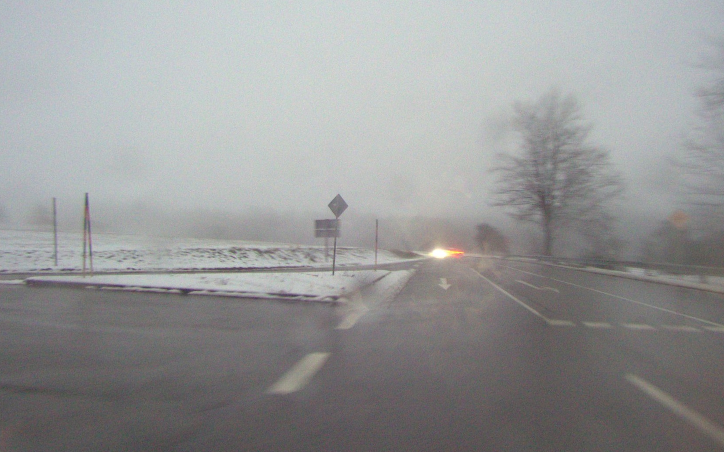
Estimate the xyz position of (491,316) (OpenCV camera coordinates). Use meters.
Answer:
(2.50, 1.68, 8.37)

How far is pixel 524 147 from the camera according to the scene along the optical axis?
38.4 m

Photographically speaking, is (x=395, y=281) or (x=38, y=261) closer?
(x=395, y=281)

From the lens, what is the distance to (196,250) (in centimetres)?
2446

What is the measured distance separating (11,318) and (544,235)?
42425 millimetres

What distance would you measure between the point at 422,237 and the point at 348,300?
51.4 meters

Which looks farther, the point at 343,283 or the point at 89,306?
the point at 343,283

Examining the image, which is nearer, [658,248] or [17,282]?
[17,282]

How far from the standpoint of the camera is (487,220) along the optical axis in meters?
59.7

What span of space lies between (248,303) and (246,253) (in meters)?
17.3

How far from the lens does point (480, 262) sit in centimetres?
6020

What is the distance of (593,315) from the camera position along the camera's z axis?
8.63 metres

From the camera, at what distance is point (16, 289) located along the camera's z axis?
1056cm

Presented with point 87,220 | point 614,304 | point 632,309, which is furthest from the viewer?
point 87,220

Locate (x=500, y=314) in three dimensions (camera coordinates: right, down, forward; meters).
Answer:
(2.73, 1.69, 8.58)

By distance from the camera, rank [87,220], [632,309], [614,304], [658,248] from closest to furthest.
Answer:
[632,309] < [614,304] < [87,220] < [658,248]

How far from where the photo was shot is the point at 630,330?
7341 mm

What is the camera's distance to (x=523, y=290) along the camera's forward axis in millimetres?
12816

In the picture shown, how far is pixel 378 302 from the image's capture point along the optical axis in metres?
9.96

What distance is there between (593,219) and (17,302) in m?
40.3

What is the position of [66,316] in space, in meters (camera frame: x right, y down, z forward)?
(-5.22, 1.54, 7.57)

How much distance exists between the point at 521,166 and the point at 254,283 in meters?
31.6

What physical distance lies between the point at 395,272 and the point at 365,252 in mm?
28360
